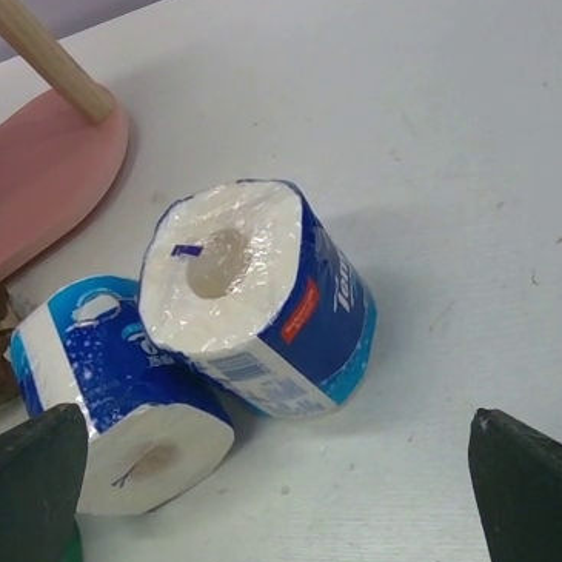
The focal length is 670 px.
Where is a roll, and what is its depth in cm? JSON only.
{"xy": [254, 294], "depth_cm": 33.1}
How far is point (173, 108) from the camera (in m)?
0.60
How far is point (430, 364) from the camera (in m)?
0.40
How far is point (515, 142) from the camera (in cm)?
43.2
